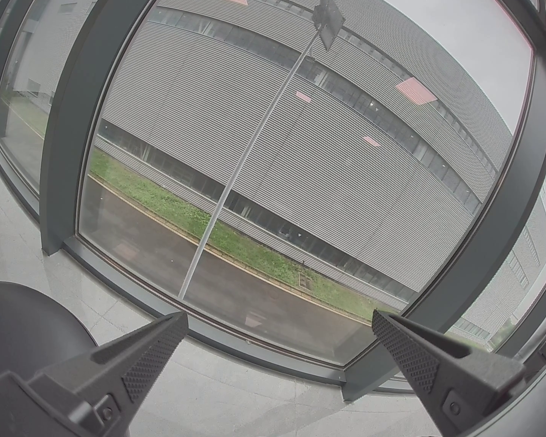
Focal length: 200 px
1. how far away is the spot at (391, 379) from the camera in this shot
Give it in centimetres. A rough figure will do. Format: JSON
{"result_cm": 79}
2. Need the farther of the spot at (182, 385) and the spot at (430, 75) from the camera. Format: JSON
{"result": "spot at (182, 385)"}
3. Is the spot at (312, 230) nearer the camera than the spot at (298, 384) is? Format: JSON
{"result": true}
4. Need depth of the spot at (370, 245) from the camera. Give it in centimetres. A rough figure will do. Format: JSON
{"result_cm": 59}
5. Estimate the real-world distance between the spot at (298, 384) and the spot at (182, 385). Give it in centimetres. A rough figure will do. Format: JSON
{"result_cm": 47}
